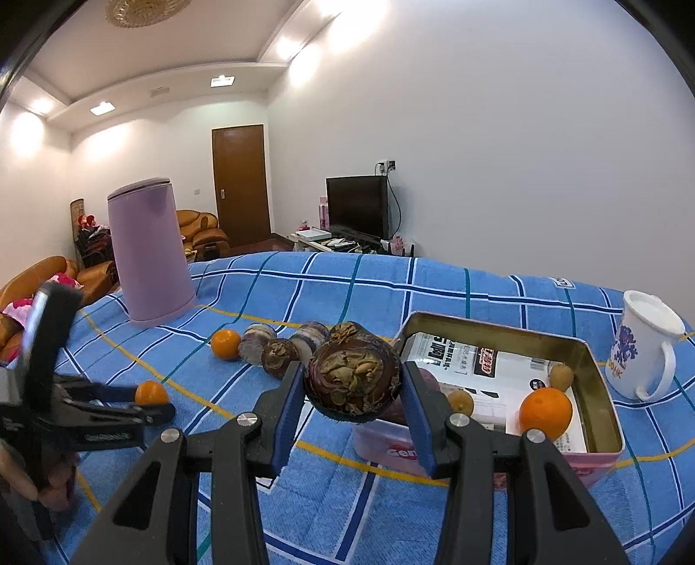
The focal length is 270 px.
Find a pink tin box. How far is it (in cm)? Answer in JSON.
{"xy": [382, 442], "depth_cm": 15.1}
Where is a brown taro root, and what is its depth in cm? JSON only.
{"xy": [353, 375], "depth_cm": 10.3}
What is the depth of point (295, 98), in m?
2.633
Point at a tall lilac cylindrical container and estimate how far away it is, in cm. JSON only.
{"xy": [148, 250], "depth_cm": 31.4}
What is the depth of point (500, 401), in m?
0.203
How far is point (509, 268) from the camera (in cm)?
118.4
